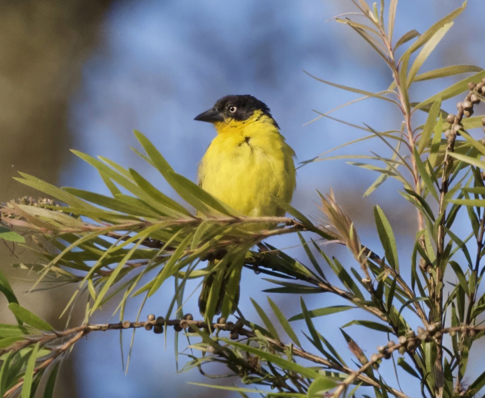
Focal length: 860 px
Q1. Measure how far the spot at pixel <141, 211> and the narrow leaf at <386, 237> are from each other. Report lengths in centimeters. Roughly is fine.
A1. 14

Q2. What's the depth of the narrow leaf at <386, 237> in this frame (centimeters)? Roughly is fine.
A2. 50

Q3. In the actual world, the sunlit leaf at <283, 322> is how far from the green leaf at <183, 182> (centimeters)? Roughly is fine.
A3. 10

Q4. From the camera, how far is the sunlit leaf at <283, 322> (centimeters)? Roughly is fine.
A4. 50

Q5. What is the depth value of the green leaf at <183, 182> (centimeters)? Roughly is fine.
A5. 47

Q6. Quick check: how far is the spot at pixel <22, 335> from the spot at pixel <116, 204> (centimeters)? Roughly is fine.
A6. 9

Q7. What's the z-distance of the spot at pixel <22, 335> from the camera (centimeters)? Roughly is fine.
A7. 49

